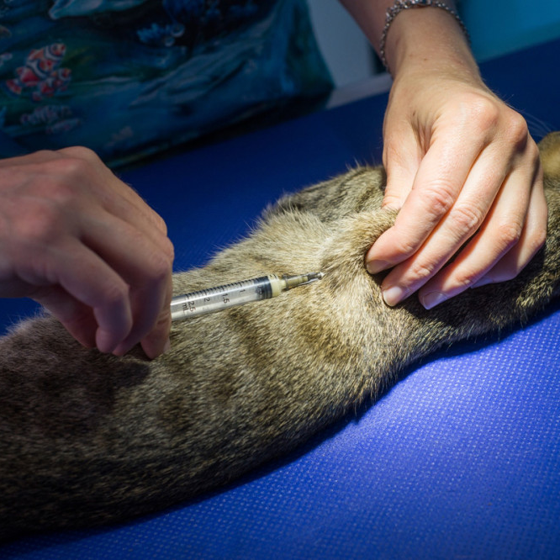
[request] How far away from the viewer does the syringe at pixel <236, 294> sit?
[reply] 32.8 cm
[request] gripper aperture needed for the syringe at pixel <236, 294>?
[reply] 0.9 cm
